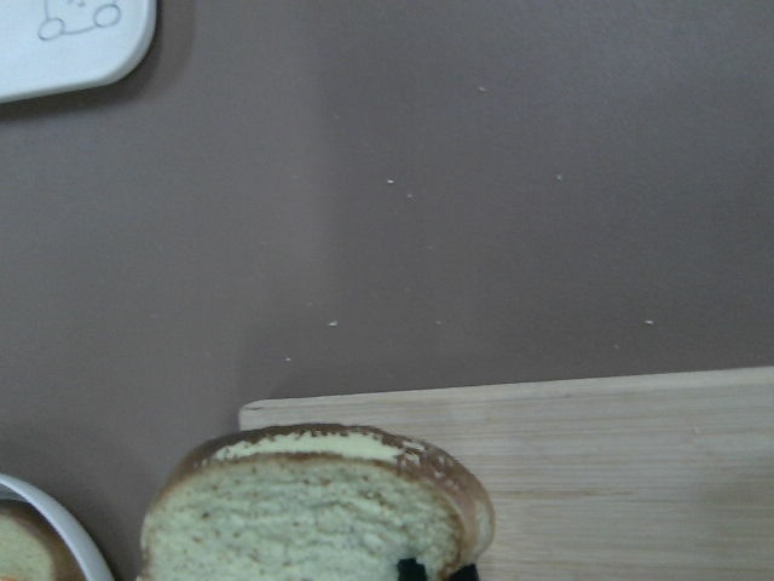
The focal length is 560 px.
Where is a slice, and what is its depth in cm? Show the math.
Position in the image: (310, 501)
Opposite edges: (154, 502), (489, 502)
Span in the image = 489 - 154 = 335 px
Actual span ≈ 9.7 cm
Distance from the camera = focal length * actual span / span in the image = 560 * 9.7 / 335 = 16.2 cm
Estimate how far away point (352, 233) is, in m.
0.256
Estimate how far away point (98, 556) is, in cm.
27.6
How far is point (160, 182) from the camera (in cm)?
29.2
